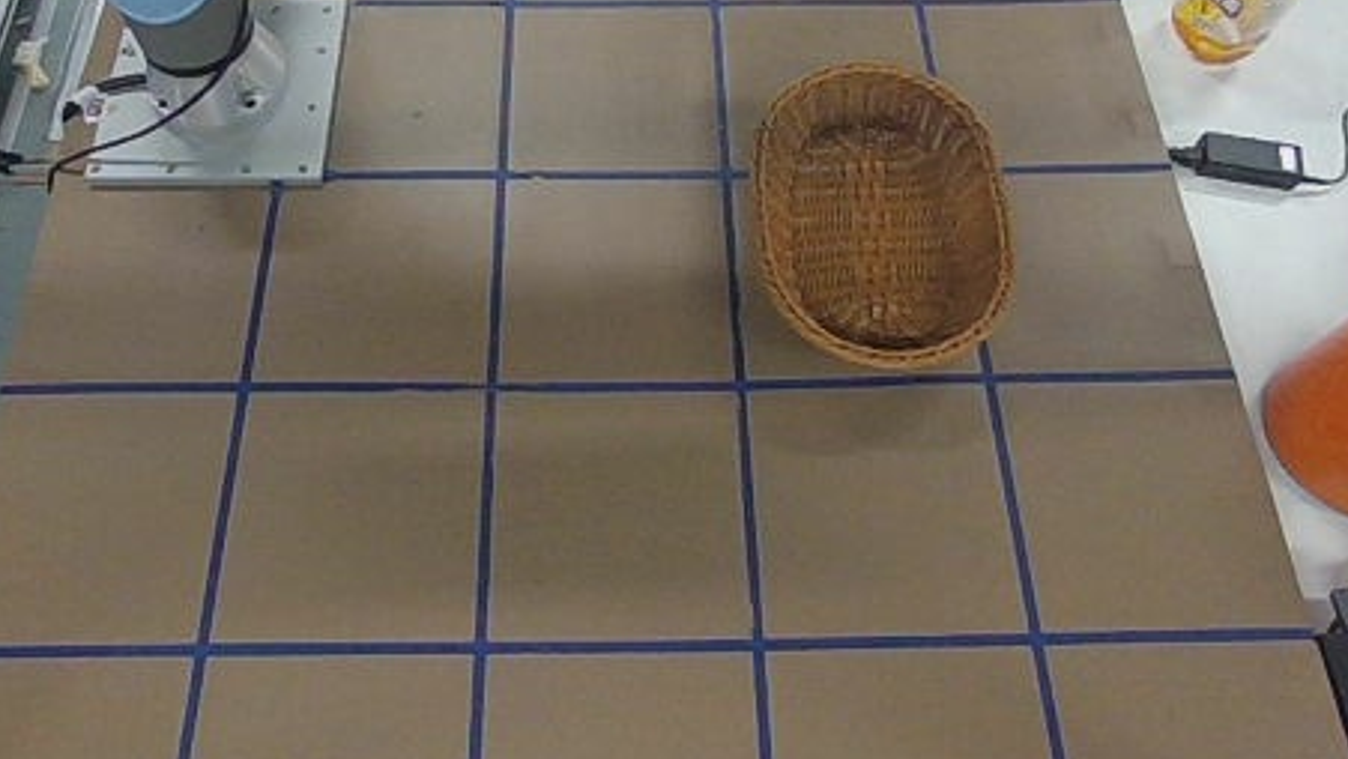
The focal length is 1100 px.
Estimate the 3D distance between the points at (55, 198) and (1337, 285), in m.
1.381
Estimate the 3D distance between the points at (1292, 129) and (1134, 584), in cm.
64.1
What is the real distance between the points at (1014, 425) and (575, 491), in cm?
41.7
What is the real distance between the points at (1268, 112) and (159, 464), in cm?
128.4
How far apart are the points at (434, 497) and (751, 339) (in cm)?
33.8
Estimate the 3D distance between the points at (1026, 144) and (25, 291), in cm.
105.8
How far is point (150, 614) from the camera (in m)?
0.958
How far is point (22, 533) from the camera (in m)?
0.997
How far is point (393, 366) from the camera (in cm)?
107.4
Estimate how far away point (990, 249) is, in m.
1.057
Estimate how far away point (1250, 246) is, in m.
1.218
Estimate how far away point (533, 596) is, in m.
0.966
